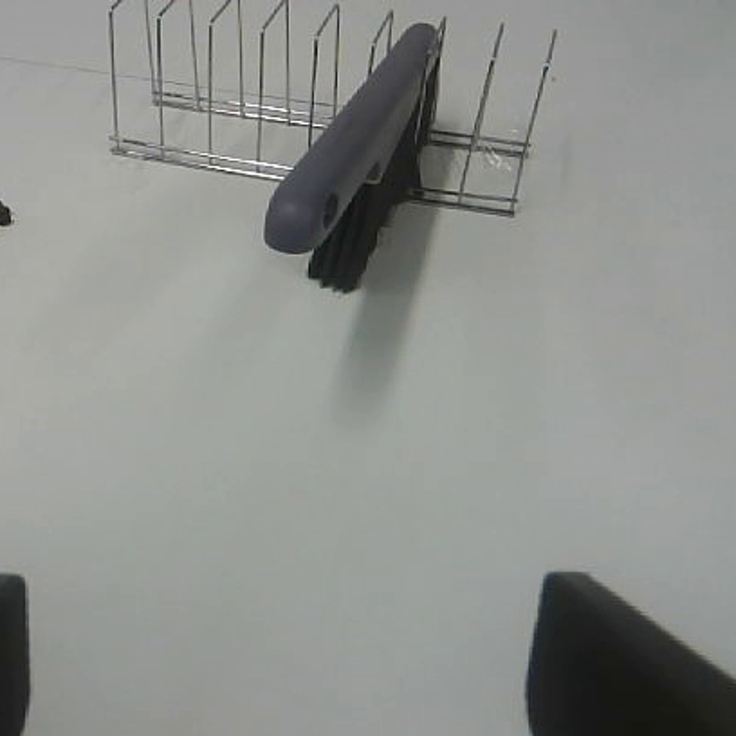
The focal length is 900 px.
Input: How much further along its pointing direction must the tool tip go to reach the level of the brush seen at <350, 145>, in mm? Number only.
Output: 373
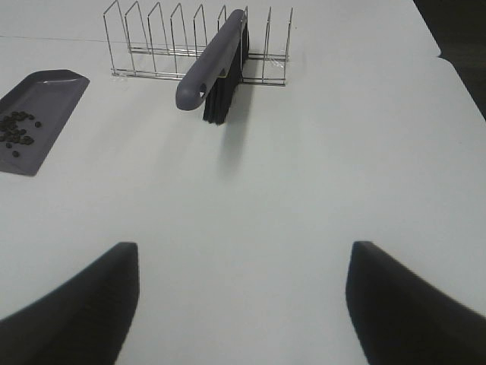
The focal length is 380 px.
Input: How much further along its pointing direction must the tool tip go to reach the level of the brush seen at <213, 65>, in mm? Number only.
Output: 375
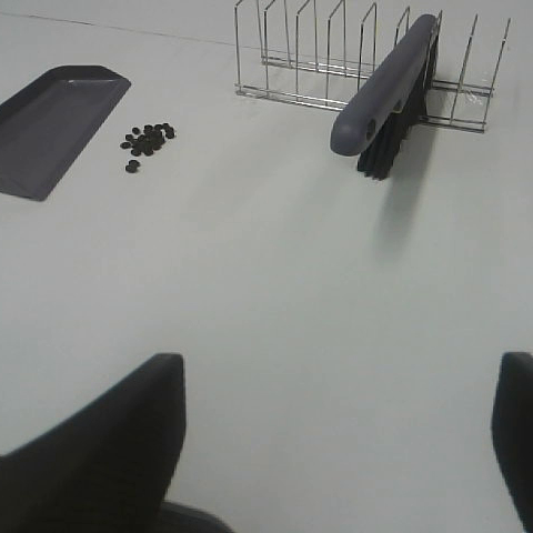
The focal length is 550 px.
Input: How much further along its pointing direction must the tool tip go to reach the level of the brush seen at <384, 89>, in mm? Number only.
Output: 375
